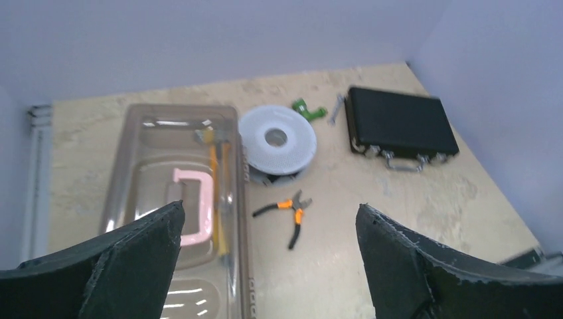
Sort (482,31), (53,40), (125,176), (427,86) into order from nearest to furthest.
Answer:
(125,176) → (53,40) → (482,31) → (427,86)

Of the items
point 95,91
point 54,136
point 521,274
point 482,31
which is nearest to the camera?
point 521,274

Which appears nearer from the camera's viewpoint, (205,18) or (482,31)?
(205,18)

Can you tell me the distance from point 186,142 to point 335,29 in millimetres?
581

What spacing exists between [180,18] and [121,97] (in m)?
0.272

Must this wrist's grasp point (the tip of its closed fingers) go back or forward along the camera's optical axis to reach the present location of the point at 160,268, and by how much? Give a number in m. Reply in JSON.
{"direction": "back", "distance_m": 0.031}

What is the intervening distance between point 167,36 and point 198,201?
0.462 meters

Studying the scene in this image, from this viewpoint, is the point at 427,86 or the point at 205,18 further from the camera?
the point at 427,86

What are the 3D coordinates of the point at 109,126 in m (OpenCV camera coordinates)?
(-0.436, -0.087, 0.700)

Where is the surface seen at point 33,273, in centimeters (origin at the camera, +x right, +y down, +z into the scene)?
(-5.5, 2.4, 6.1)

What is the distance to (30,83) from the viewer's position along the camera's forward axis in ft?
2.160

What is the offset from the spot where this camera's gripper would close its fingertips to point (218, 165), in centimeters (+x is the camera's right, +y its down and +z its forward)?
(-10.2, -1.8, 31.6)

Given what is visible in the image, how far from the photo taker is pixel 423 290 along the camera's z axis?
0.078m

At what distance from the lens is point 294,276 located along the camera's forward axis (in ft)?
1.943

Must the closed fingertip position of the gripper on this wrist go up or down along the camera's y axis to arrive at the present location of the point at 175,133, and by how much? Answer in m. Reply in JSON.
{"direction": "up", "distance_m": 0.071}

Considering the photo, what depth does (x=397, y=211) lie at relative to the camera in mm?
720

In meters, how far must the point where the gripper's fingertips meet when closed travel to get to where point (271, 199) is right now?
0.528

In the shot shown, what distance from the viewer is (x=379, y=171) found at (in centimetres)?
76.8

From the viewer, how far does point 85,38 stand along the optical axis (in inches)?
24.19

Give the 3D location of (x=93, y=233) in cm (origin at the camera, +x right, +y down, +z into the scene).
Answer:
(-38.8, 14.4, 56.8)

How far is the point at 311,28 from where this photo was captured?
0.785 meters

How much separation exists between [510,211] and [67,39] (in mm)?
1172

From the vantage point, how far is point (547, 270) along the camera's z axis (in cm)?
70.1

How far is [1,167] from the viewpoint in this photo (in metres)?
0.567

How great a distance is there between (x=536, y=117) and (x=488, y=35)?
0.846ft

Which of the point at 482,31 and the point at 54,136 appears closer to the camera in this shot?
the point at 54,136

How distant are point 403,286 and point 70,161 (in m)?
0.761
